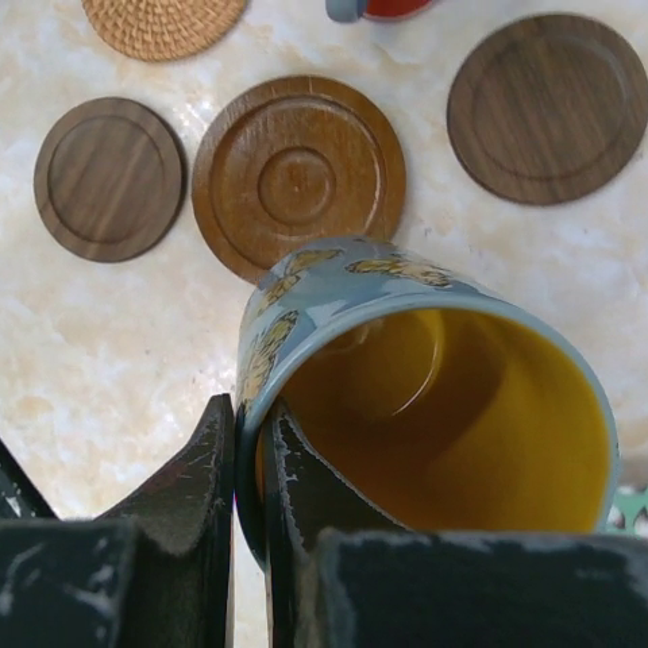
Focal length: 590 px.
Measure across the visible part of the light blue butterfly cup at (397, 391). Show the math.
True span ≈ 7.4 cm
Endpoints: (238, 407), (592, 372)
Span in pixels = √((592 - 238)² + (407 - 372)²) = 356 px
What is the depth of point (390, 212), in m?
0.289
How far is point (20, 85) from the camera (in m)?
0.335
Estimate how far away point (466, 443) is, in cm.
17.2
